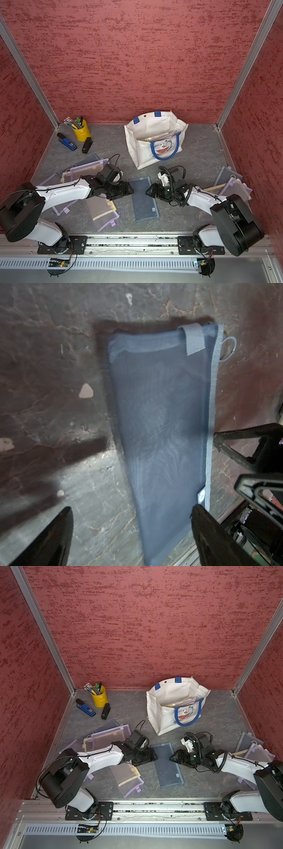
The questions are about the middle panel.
shift to point the gripper at the pouch located at (163, 420) (centimetres; positive means left and down)	(-2.7, -2.7)
gripper approach distance the pouch located at (163, 420) (centimetres)	6.4
